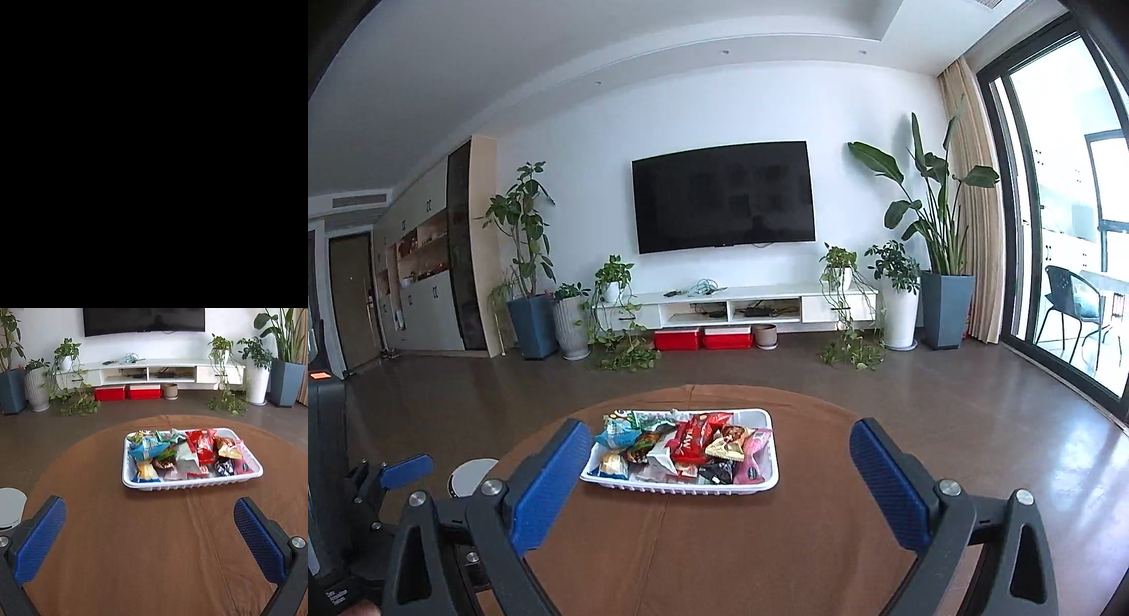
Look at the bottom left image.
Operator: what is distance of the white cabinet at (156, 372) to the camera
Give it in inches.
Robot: 84 inches
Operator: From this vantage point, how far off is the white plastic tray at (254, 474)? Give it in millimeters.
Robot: 375 millimeters
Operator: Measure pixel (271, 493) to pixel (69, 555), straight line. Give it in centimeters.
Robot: 38 centimeters
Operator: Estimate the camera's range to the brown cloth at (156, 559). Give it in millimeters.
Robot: 274 millimeters
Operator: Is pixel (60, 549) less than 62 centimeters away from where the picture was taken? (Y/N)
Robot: Y
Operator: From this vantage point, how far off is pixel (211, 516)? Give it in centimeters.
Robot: 33 centimeters
